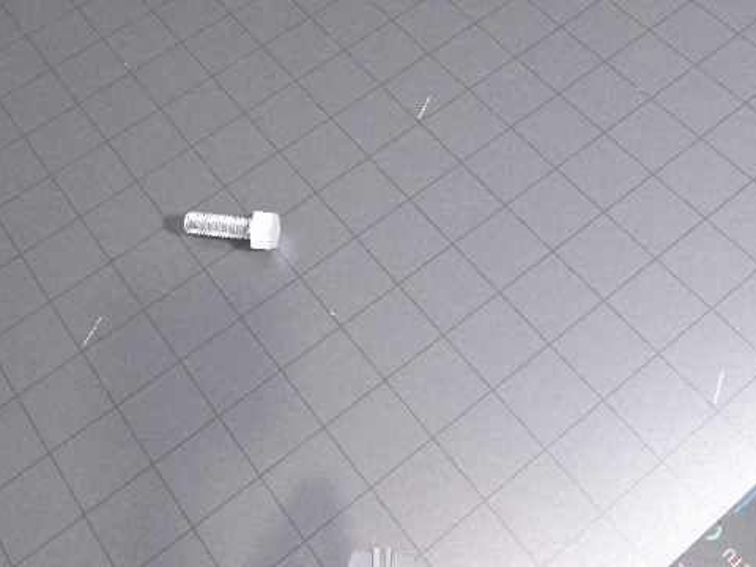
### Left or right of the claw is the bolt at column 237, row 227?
left

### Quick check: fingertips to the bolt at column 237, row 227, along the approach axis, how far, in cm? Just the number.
20.9

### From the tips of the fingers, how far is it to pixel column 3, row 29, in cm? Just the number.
39.0

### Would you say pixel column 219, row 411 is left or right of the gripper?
left

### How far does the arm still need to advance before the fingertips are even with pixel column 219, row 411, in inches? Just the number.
6.1

